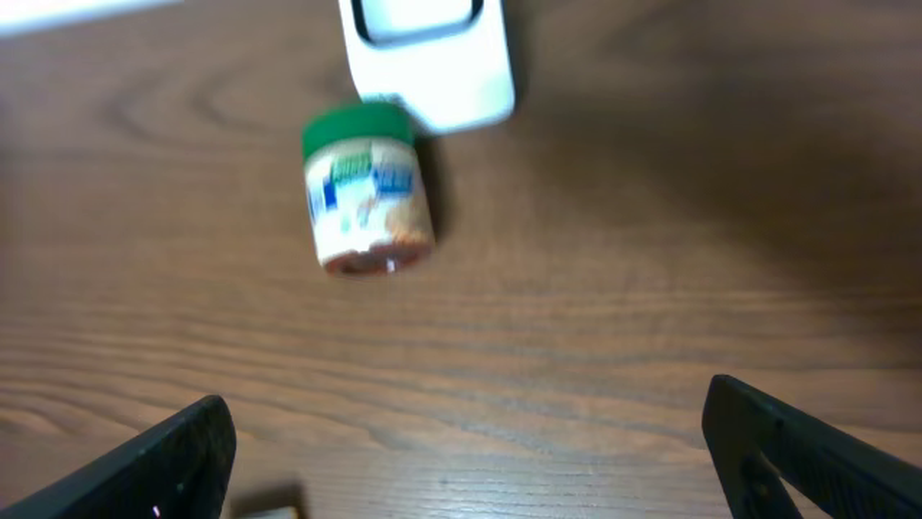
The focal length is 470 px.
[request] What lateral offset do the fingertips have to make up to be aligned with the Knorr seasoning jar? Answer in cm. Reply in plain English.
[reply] In the left-right direction, the Knorr seasoning jar is displaced from the claw by 4.9 centimeters left.
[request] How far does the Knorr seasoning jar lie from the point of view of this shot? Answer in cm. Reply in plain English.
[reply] The Knorr seasoning jar lies at roughly 24.6 centimeters from the camera.
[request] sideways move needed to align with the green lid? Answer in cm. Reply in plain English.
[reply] In the left-right direction, the green lid is displaced from the claw by 5.1 centimeters left.
